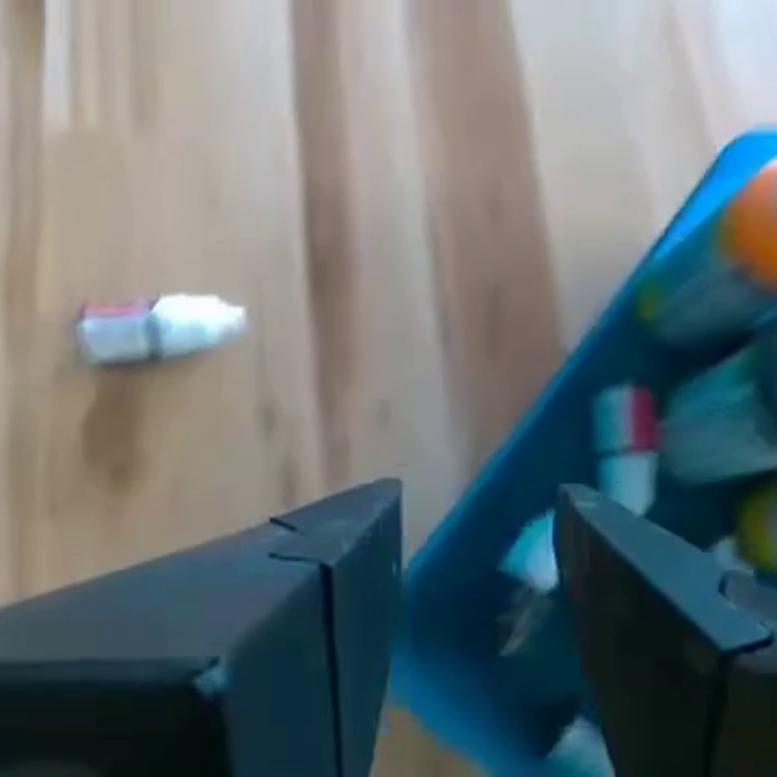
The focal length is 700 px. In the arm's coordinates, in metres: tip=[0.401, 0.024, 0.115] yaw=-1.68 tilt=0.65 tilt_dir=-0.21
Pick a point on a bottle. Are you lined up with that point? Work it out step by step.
Bottle: at (156, 326)
Going straight down, the gripper lands at: (426, 550)
Gap right in the picture ≈ -0.085 m
Gap up in the picture ≈ 0.066 m
Picture right, in the arm's axes = (cos(yaw), sin(yaw)) = (cos(-1.68), sin(-1.68)) = (-0.109, -0.994)
Picture up, in the arm's axes = (-sin(yaw), cos(yaw)) = (0.994, -0.109)
Move = gap right × picture right + gap up × picture up = -0.085 × (-0.109, -0.994) + 0.066 × (0.994, -0.109) = (0.075, 0.077) m
Target = tip + move = (0.401, 0.024) + (0.075, 0.077) = (0.476, 0.101) m
Distance to move = √(0.075² + 0.077²) = 0.107 m
Lined up (within 0.02 m)? 0.107 ≥ 0.02, so no
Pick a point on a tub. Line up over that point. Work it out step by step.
Tub: at (583, 467)
Going straight down, the gripper lands at: (426, 550)
Gap right in the picture ≈ 0.052 m
Gap up in the picture ≈ 0.028 m
Picture right, in the arm's axes = (cos(yaw), sin(yaw)) = (cos(-1.68), sin(-1.68)) = (-0.109, -0.994)
Picture up, in the arm's axes = (-sin(yaw), cos(yaw)) = (0.994, -0.109)
Move = gap right × picture right + gap up × picture up = 0.052 × (-0.109, -0.994) + 0.028 × (0.994, -0.109) = (0.022, -0.055) m
Target = tip + move = (0.401, 0.024) + (0.022, -0.055) = (0.423, -0.031) m
Distance to move = √(0.022² + (-0.055)²) = 0.059 m
Lined up before moving (within 0.02 m)? 0.059 ≥ 0.02, so no
